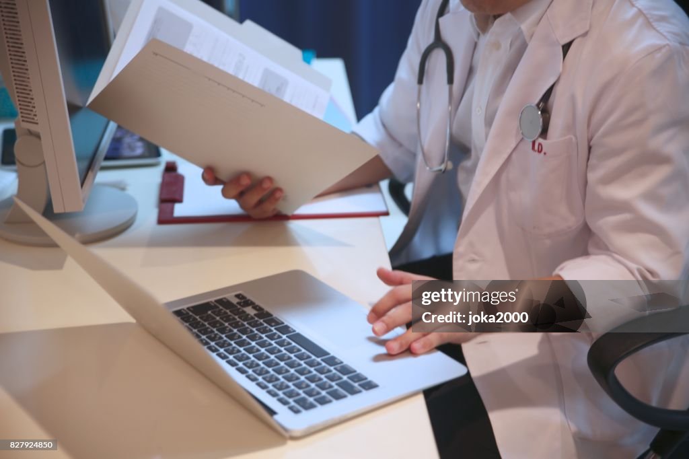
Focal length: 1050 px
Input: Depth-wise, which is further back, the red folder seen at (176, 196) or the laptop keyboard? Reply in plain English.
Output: Looks like the red folder.
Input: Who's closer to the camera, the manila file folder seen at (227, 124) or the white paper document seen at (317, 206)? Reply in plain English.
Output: The manila file folder.
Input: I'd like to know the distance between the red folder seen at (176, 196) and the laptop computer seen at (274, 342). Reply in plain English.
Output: My estimate is 16.0 inches.
